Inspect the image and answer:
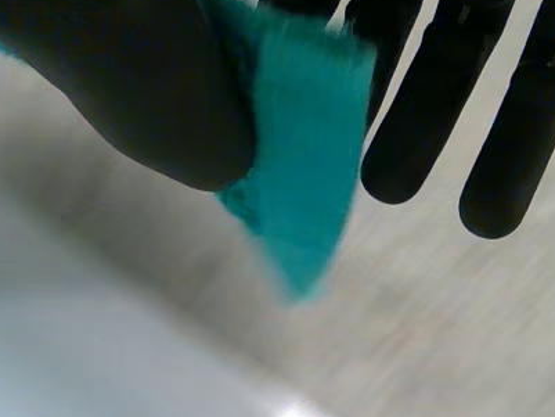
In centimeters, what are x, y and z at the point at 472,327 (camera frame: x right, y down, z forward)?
(20.3, 12.4, 54.9)

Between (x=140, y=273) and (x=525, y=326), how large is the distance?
43.2cm

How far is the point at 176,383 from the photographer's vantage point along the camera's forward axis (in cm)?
51.0

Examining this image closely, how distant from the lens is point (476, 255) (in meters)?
0.54

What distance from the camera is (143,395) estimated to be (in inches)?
18.39

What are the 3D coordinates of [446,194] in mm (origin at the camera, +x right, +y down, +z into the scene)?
(174, -14, 549)

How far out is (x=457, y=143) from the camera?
54.7 centimetres

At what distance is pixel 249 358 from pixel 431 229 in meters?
0.25

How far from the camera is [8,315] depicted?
49.4cm

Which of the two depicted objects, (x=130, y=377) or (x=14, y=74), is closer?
(x=130, y=377)

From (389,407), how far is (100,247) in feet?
1.26

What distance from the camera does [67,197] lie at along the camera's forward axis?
678mm

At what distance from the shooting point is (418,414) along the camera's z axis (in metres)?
0.57

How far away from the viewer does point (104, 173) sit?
0.66 metres

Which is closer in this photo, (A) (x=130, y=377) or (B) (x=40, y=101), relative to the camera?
(A) (x=130, y=377)

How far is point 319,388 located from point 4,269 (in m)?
0.35

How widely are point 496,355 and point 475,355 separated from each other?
0.02 metres

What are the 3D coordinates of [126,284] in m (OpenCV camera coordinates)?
(-0.174, 0.089, 0.651)

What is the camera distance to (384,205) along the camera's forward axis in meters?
0.57

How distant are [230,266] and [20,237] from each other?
0.24 meters
